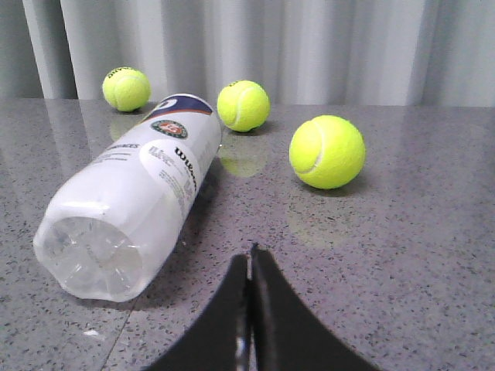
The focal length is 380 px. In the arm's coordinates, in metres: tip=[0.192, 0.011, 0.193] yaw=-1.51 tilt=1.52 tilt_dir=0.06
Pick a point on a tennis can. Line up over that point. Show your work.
Tennis can: pixel (131, 201)
Spot straight below the gripper: below the image
Offset right in the image ≈ -0.066 m
Offset up in the image ≈ 0.087 m
Image right, in the arm's axes = (cos(yaw), sin(yaw)) = (cos(-1.51), sin(-1.51)) = (0.061, -0.998)
Image up, in the arm's axes = (-sin(yaw), cos(yaw)) = (0.998, 0.061)
Move = offset right × image right + offset up × image up = -0.066 × (0.061, -0.998) + 0.087 × (0.998, 0.061) = (0.083, 0.071) m
Target = tip + move = (0.192, 0.011) + (0.083, 0.071) = (0.275, 0.082) m
Length of the move = √(0.083² + 0.071²) = 0.109 m
Lined up already (within 0.02 m)? 0.109 ≥ 0.02, so no
